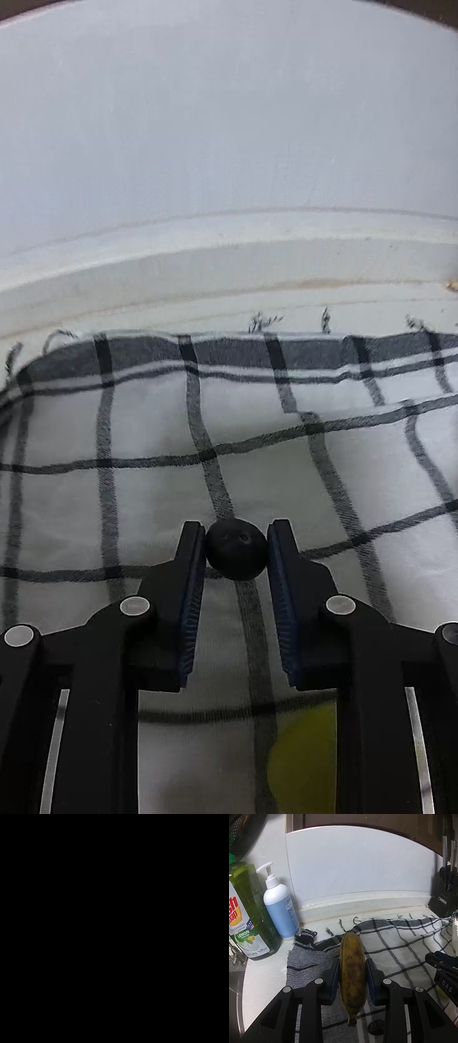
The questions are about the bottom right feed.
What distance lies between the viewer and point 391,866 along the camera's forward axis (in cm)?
25.6

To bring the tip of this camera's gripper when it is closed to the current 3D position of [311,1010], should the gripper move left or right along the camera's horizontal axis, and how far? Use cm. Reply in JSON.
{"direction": "left", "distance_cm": 3.1}

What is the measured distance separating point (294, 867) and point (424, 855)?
40.4 centimetres

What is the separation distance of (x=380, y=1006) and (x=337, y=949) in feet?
0.439

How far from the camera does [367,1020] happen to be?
119mm

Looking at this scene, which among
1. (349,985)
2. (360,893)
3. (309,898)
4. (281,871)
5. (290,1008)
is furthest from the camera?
(360,893)

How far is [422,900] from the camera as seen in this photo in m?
0.348

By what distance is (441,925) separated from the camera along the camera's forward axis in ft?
0.857

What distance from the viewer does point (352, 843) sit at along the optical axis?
0.645ft

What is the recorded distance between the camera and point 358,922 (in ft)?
0.917

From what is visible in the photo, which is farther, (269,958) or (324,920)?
(324,920)

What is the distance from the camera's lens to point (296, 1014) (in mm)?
55

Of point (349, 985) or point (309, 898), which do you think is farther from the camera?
point (309, 898)

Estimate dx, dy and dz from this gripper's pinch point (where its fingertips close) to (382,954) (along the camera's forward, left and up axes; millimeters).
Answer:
(83, -70, -14)

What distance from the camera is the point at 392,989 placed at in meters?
0.062

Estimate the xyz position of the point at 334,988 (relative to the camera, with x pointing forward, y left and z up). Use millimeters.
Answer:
(77, 8, -48)

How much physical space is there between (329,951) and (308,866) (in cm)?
19.6

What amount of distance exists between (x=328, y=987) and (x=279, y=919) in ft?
0.625

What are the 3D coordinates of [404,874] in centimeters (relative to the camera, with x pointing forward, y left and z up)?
(27.9, -19.1, 17.8)

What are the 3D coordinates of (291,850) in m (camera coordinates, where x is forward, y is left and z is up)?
(0.175, 0.119, 0.173)

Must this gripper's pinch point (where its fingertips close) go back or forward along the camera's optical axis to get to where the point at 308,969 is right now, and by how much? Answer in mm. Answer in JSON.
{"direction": "forward", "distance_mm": 62}

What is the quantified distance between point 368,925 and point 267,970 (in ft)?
0.885

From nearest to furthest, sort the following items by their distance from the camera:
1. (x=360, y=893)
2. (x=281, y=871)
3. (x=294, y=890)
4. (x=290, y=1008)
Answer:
(x=290, y=1008) < (x=281, y=871) < (x=294, y=890) < (x=360, y=893)

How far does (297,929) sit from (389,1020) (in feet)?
0.839

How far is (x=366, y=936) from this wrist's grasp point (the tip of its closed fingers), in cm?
13.2

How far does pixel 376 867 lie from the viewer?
25.3 centimetres

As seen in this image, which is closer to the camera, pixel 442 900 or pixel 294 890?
pixel 294 890
